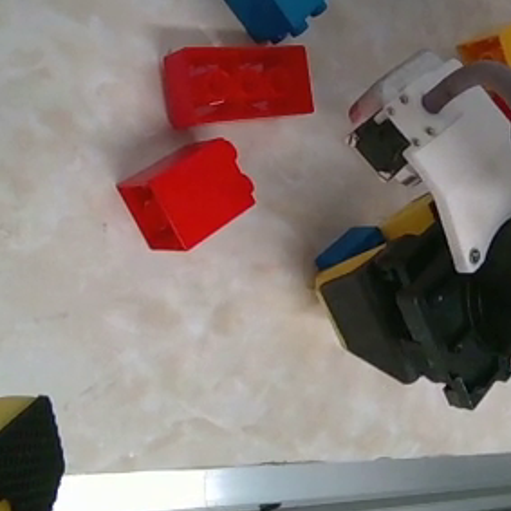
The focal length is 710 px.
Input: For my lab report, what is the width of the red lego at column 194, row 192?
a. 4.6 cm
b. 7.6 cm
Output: a.
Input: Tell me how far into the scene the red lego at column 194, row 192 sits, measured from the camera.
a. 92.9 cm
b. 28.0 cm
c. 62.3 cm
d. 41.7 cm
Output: b.
